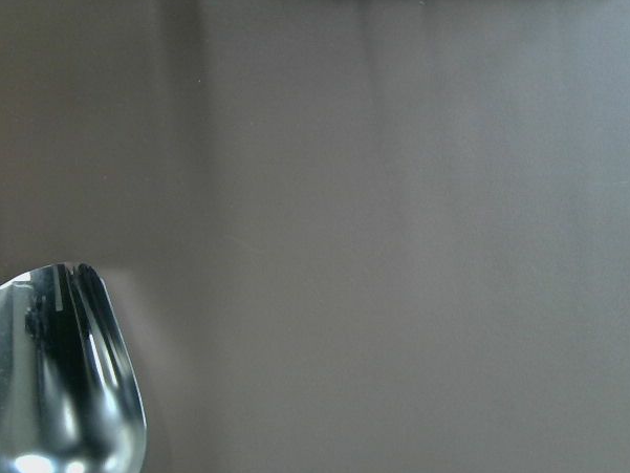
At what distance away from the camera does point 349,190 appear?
304mm

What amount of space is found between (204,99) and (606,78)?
0.26m

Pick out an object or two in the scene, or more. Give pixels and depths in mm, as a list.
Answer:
- metal scoop [56, 399]: 274 mm

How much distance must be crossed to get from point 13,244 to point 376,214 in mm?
224

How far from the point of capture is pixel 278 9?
0.30m

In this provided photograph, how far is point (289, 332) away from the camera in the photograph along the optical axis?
0.30 m

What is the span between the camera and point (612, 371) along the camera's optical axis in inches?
12.36

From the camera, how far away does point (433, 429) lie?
310mm

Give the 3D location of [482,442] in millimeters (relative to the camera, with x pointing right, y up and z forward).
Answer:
(108, -133, 311)

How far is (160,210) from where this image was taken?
0.30 m

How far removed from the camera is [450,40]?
30.5 centimetres

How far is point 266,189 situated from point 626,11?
25.8 cm

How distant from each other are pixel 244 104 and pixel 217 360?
160mm

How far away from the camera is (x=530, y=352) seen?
0.31 m

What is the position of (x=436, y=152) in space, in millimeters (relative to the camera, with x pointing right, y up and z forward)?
(77, 53, 306)
